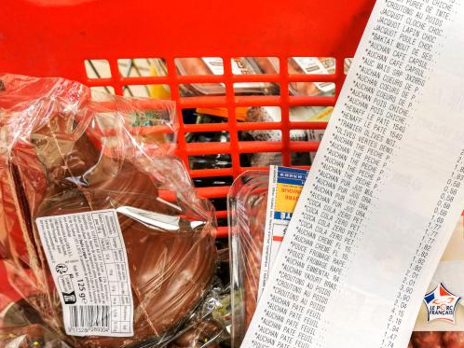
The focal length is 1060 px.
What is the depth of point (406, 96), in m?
0.56
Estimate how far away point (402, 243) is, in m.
0.58
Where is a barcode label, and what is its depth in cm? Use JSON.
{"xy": [89, 271], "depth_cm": 55.9}
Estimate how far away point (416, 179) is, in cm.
56.9
